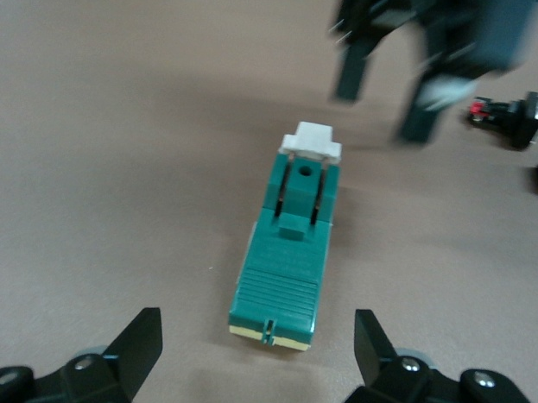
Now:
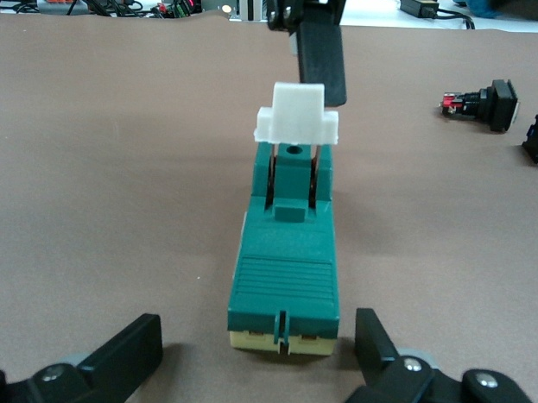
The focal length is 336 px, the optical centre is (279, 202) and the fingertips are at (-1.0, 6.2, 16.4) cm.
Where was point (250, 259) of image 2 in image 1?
[253, 270]
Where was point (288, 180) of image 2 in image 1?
[296, 200]
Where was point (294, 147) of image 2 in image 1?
[306, 168]
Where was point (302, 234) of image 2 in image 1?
[298, 253]
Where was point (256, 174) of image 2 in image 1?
[269, 191]
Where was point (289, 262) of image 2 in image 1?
[283, 278]
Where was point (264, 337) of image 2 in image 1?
[256, 332]
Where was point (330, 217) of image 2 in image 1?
[326, 238]
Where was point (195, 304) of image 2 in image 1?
[206, 291]
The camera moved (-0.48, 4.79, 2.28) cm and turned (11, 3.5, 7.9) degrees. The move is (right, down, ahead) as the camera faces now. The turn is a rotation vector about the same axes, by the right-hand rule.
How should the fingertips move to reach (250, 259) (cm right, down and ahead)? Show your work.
Same point in image 1: (253, 270)
Lens distortion: small
With the camera's turn undone = (253, 270) rotated by (-11, -3.5, -7.9) degrees = (245, 346)
Disparity in y = 346 − 259 = 87 px
Pixels from centre = 346 − 202 = 144 px
Depth = (focal length × move down − pixels from centre × move ahead) ÷ disparity = (336 × 4.79 − 144 × 2.28) ÷ 87 = (1609.44 − 328.32) ÷ 87 = 1281.12 ÷ 87 = 14.7 cm
Right of the camera = (x − centre x) × depth ÷ focal length = (250 − 279) × 14.7 ÷ 336 = -1.3 cm
Down from the camera = (y − centre y) × depth ÷ focal length = (259 − 202) × 14.7 ÷ 336 = 2.5 cm
From the fingertips = (right, down, depth) − fingertips = (-1.3, 2.5, 14.7) − (-1.0, 6.2, 16.4) = (-0.3, -3.7, -1.7) cm
Would closing now pinch that exact spot? no
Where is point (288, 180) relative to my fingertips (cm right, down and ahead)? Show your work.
Same point in image 1: (296, 200)
Lens distortion: small
With the camera's turn undone = (296, 200) rotated by (-11, -3.5, -7.9) degrees = (280, 264)
Disparity in y = 264 − 180 = 84 px
Pixels from centre = 264 − 202 = 62 px
Depth = (focal length × move down − pixels from centre × move ahead) ÷ disparity = (336 × 4.79 − 62 × 2.28) ÷ 84 = (1609.44 − 141.36) ÷ 84 = 1468.08 ÷ 84 = 17.5 cm
Right of the camera = (x − centre x) × depth ÷ focal length = (288 − 279) × 17.5 ÷ 336 = 0.5 cm
Down from the camera = (y − centre y) × depth ÷ focal length = (180 − 202) × 17.5 ÷ 336 = -1.1 cm
From the fingertips = (right, down, depth) − fingertips = (0.5, -1.1, 17.5) − (-1.0, 6.2, 16.4) = (1.5, -7.3, 1.1) cm
Would closing now pinch that exact spot? no
